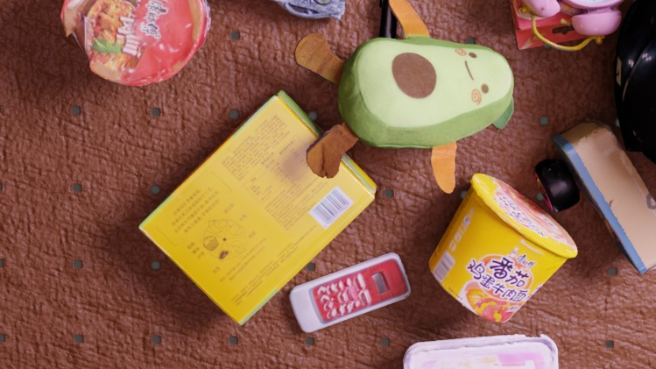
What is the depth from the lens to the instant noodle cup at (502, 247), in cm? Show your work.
Edge pixels: (471, 178), (575, 256)
Physical size across the line of sight ~ 14.2 cm
Size in the image = sqrt((575 - 471)**2 + (256 - 178)**2) = 130 px
Focal length ~ 800 px
Depth = focal length * physical size / size in the image = 800 * 14.2 / 130 = 87.4 cm
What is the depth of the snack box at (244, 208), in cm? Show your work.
Edge pixels: (176, 265), (315, 126)
Physical size across the line of sight ~ 21.7 cm
Size in the image = sqrt((315 - 176)**2 + (265 - 126)**2) = 197 px
Depth = focal length * physical size / size in the image = 800 * 21.7 / 197 = 88.1 cm
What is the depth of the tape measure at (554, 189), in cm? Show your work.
Edge pixels: (545, 159), (569, 208)
Physical size across the line of sight ~ 6.2 cm
Size in the image = sqrt((569 - 545)**2 + (208 - 159)**2) = 55 px
Depth = focal length * physical size / size in the image = 800 * 6.2 / 55 = 90.2 cm
